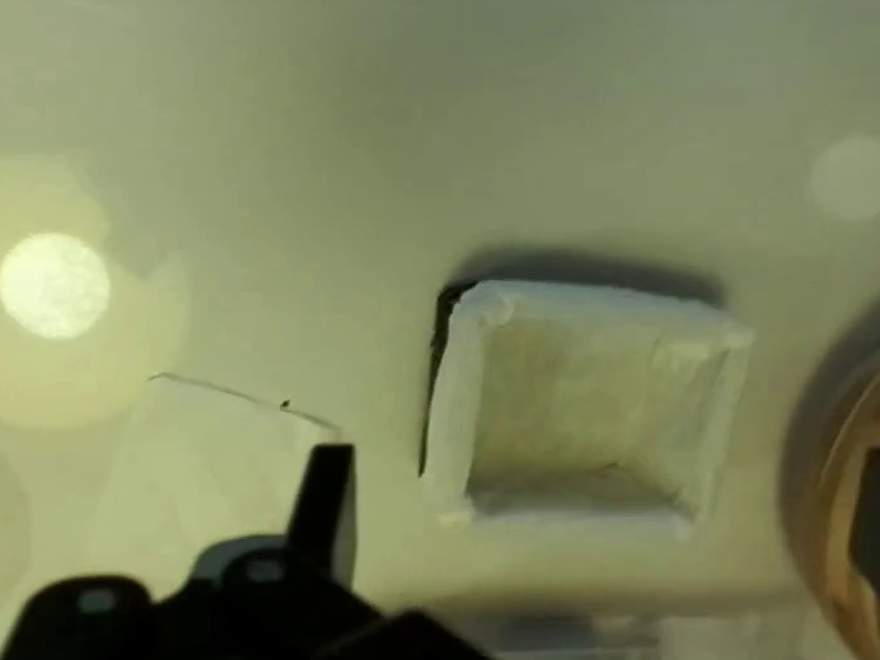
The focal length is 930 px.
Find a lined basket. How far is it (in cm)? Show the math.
Location: (588, 412)
Edge pixels: (578, 523), (595, 287)
Size in the image = √((595 - 578)² + (523 - 287)²) = 237 px
Actual size ≈ 14.7 cm
Distance = focal length · actual size / size in the image = 930 · 14.7 / 237 = 57.7 cm
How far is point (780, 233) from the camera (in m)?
0.642
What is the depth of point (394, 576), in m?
0.625
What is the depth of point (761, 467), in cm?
68.8
